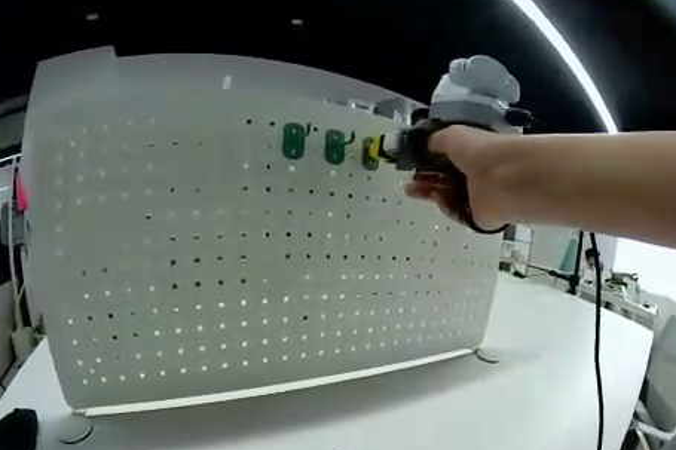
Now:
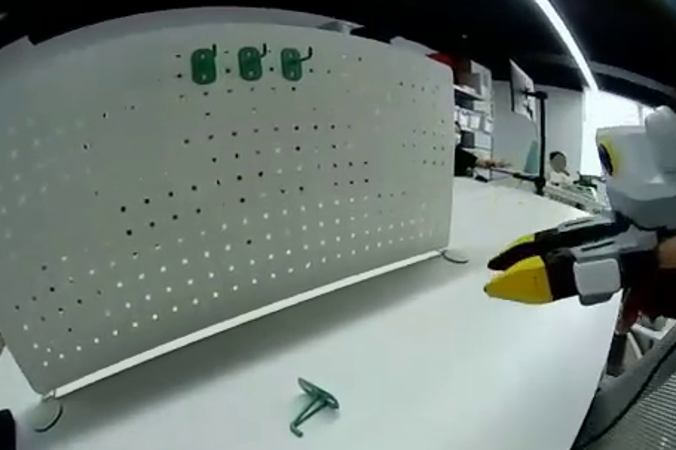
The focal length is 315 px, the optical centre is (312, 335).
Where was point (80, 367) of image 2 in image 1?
[120, 395]
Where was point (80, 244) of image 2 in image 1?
[149, 282]
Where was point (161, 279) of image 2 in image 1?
[217, 335]
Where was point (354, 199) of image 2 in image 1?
[405, 293]
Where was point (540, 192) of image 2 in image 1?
[572, 291]
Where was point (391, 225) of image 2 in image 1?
[434, 320]
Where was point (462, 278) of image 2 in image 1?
[492, 377]
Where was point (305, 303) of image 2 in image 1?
[344, 383]
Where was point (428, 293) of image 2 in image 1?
[459, 389]
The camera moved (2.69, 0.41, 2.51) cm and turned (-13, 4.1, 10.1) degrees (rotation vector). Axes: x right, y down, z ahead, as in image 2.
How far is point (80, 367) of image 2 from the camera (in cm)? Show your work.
In image 1: (120, 395)
Lens distortion: too large to triangulate
Estimated depth ~ 29.9 cm
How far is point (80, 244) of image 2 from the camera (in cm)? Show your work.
In image 1: (149, 282)
Lens distortion: too large to triangulate
Estimated depth ~ 24.5 cm
